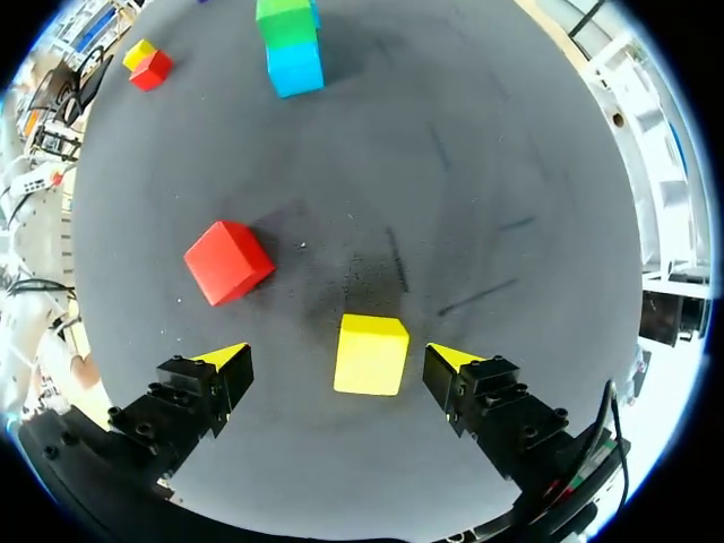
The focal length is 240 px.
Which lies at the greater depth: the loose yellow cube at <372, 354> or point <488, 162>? Point <488, 162> lies farther out.
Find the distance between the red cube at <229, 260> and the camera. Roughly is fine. 10 cm, roughly.
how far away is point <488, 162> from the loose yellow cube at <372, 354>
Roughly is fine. Just about 13 cm.
